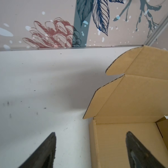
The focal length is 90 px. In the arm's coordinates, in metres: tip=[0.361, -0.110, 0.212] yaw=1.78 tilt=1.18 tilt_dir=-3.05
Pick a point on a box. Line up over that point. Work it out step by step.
Box: pixel (138, 101)
Going straight down, the gripper lands at: (68, 155)
Offset right in the image ≈ 0.143 m
Offset up in the image ≈ 0.090 m
Image right, in the arm's axes = (cos(yaw), sin(yaw)) = (cos(1.78), sin(1.78)) = (-0.208, 0.978)
Image up, in the arm's axes = (-sin(yaw), cos(yaw)) = (-0.978, -0.208)
Move = offset right * image right + offset up * image up = 0.143 * (-0.208, 0.978) + 0.090 * (-0.978, -0.208) = (-0.118, 0.121) m
Target = tip + move = (0.361, -0.110) + (-0.118, 0.121) = (0.243, 0.011) m
Distance to move = sqrt((-0.118)^2 + 0.121^2) = 0.169 m
Lined up already (within 0.02 m)? 0.169 >= 0.02, so no
